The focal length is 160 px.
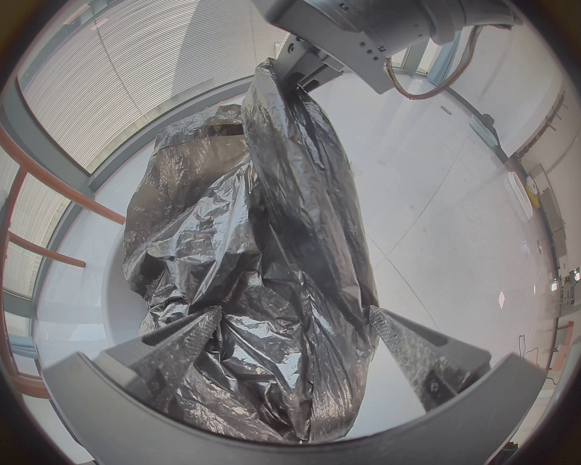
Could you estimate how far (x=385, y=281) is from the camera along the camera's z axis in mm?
337

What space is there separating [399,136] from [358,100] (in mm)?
306

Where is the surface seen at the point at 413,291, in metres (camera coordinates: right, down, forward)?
(0.311, 0.149, 0.323)

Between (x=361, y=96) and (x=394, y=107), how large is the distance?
0.626 feet

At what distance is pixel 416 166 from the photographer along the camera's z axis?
0.454 meters

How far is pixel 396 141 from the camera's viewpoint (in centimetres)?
50.3

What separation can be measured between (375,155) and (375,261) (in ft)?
1.212

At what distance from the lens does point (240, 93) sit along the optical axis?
594 millimetres

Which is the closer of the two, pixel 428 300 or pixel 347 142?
pixel 428 300

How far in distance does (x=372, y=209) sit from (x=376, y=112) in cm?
56.8

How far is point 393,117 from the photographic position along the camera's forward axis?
0.565 m

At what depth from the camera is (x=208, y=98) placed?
52.5 cm

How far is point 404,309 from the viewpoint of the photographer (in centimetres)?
30.9

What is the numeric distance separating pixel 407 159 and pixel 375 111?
33.6 centimetres

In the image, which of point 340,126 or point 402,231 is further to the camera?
point 340,126

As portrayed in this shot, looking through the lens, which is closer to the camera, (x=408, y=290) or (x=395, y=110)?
(x=408, y=290)

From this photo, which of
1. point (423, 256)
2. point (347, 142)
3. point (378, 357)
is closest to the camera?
point (378, 357)

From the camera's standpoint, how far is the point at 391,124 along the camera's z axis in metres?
0.545

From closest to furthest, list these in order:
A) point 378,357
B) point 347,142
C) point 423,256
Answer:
1. point 378,357
2. point 423,256
3. point 347,142

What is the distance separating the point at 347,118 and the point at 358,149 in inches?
7.92

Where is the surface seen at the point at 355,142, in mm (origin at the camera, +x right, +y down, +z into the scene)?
(233, -327, 496)

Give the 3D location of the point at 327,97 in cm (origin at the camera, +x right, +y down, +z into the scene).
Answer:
(17.8, -65.9, 61.0)

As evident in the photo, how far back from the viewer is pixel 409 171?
0.447 m
